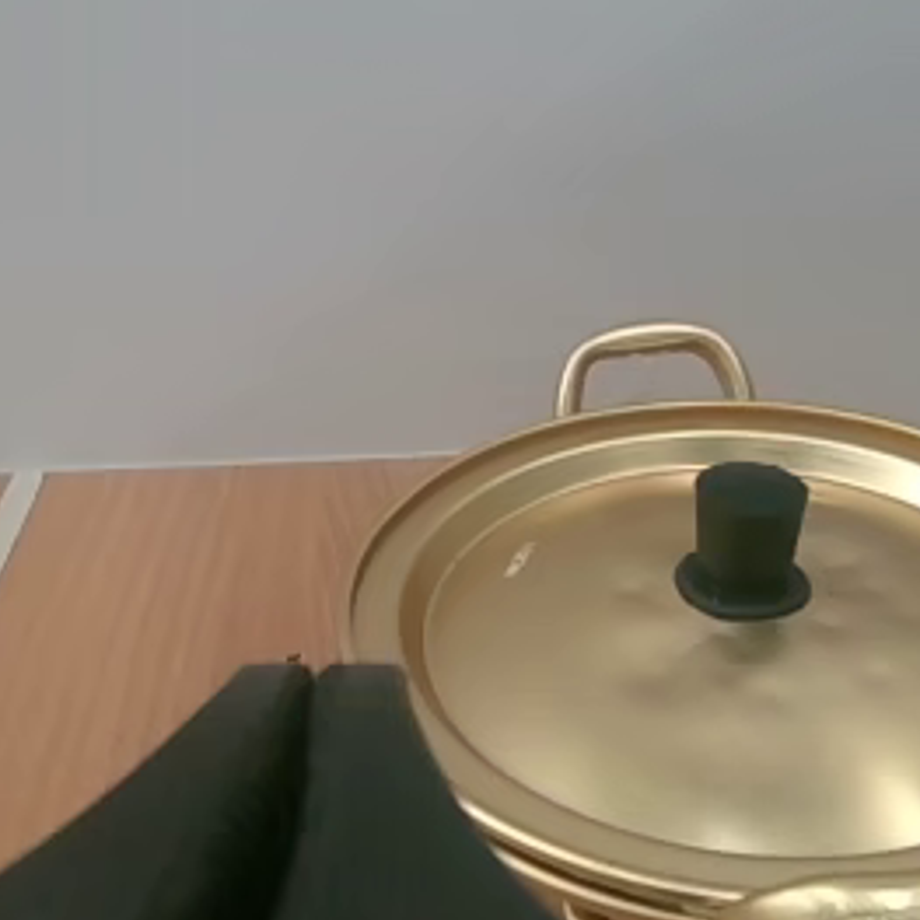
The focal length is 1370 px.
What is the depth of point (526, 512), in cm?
33.3
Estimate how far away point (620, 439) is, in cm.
34.7
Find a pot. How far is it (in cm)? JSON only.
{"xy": [795, 690], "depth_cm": 25.0}
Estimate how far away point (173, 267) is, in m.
0.46
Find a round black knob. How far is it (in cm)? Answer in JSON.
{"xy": [739, 578], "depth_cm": 27.3}
